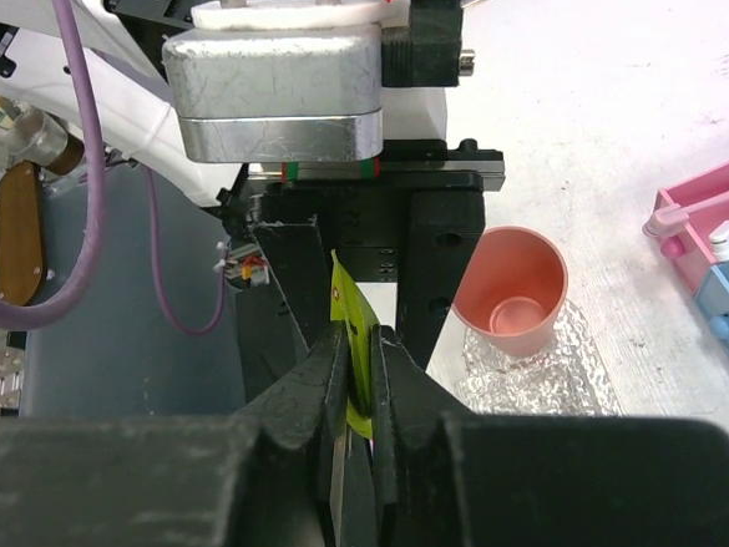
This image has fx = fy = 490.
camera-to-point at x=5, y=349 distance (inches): 28
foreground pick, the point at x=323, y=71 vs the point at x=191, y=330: point at x=323, y=71
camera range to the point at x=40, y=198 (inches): 32
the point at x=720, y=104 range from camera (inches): 19
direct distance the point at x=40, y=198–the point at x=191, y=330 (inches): 17
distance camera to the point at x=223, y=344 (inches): 24
